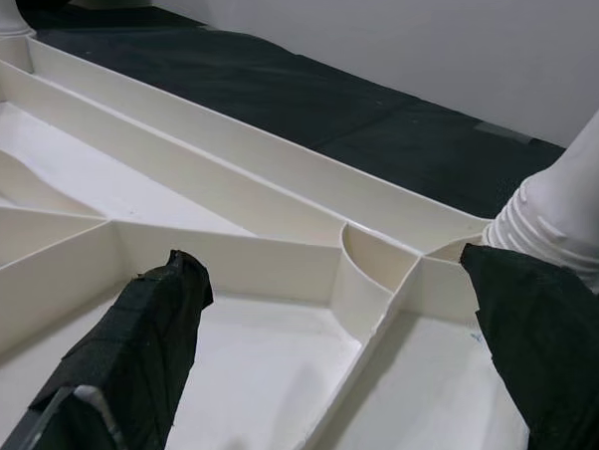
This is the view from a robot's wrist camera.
estimated depth of pixel x=485, y=110 (m): 0.49
pixel x=343, y=228 depth estimate (m): 0.22
camera proximity pixel x=558, y=319 vs pixel x=98, y=265: pixel x=558, y=319
